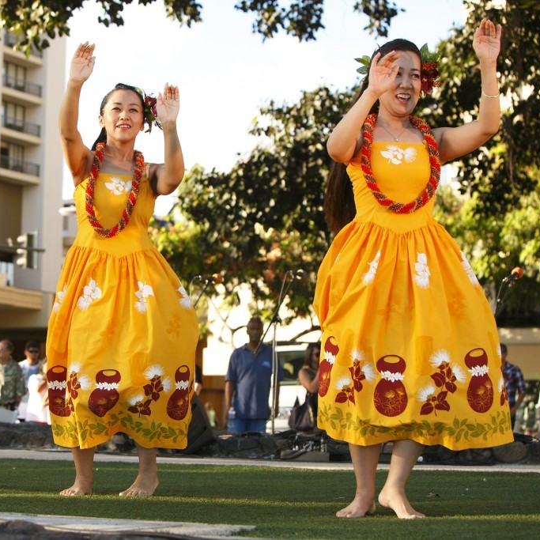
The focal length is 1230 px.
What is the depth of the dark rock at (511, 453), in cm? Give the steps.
Edge pixels: (494, 458), (527, 448)
True size ~ 27.5 cm
Size in pixels = sqrt((527 - 494)**2 + (458 - 448)**2) = 34 px
Distance from the camera = focal length * true size / size in pixels = 1230 * 27.5 / 34 = 994.9 cm
